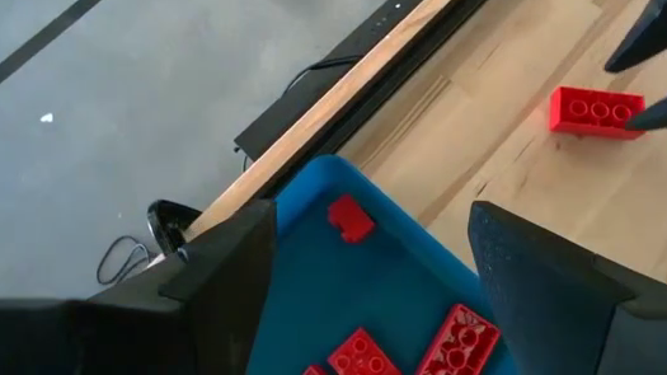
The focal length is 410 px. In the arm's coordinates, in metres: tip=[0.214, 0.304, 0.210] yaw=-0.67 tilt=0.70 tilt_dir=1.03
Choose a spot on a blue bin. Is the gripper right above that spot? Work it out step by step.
Blue bin: at (384, 285)
Where the gripper would land: (390, 270)
Error right in the image: about -0.005 m
Error up in the image: about -0.012 m
Image right, in the arm's axes = (cos(yaw), sin(yaw)) = (cos(-0.67), sin(-0.67)) = (0.784, -0.621)
Image up, in the arm's axes = (-sin(yaw), cos(yaw)) = (0.621, 0.784)
Move = error right * image right + error up * image up = -0.005 * (0.784, -0.621) + (-0.012) * (0.621, 0.784) = (-0.011, -0.006) m
New position = tip + move = (0.214, 0.304) + (-0.011, -0.006) = (0.203, 0.298) m
Length of the move = sqrt((-0.011)^2 + (-0.006)^2) = 0.013 m
Lined up (within 0.02 m)? 0.013 < 0.02, so yes
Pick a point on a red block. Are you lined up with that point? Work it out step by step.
Red block: at (590, 112)
Where the gripper would land: (390, 270)
Error right in the image: about 0.162 m
Error up in the image: about 0.116 m
Image right, in the arm's axes = (cos(yaw), sin(yaw)) = (cos(-0.67), sin(-0.67)) = (0.784, -0.621)
Image up, in the arm's axes = (-sin(yaw), cos(yaw)) = (0.621, 0.784)
Move = error right * image right + error up * image up = 0.162 * (0.784, -0.621) + 0.116 * (0.621, 0.784) = (0.199, -0.010) m
New position = tip + move = (0.214, 0.304) + (0.199, -0.010) = (0.413, 0.294) m
Length of the move = sqrt(0.199^2 + (-0.010)^2) = 0.199 m
Lined up (within 0.02 m)? 0.199 >= 0.02, so no
